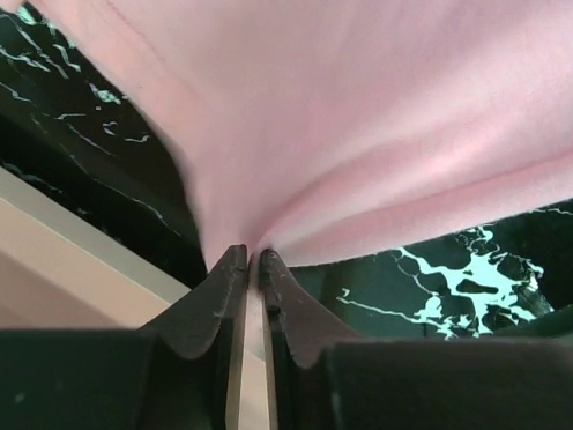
I want the one farther from the camera, the spot at pixel (195, 427) or the spot at pixel (389, 241). Answer in a sentence. The farther one is the spot at pixel (389, 241).
Work out how far the spot at pixel (45, 293) is from the camera's viewpoint. Answer in a sentence. It's roughly 10.6 inches from the lens.
distance camera the spot at pixel (549, 185)
Tell me briefly. Approximately 6.6 inches.
